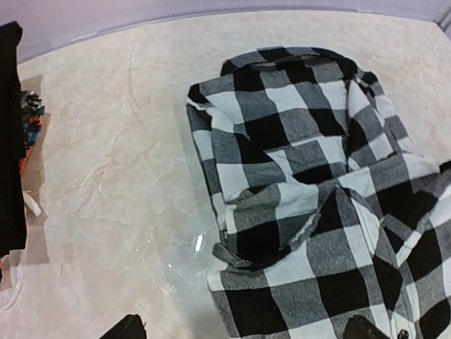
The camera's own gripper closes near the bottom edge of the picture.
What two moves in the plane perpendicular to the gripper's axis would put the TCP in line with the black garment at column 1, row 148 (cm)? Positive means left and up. 21.1, 4.0
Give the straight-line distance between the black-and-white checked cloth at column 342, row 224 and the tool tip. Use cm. 17.5
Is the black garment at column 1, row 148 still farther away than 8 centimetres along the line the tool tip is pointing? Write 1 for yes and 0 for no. 1
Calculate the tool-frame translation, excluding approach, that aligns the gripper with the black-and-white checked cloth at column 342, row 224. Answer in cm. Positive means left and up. -8.8, -4.6
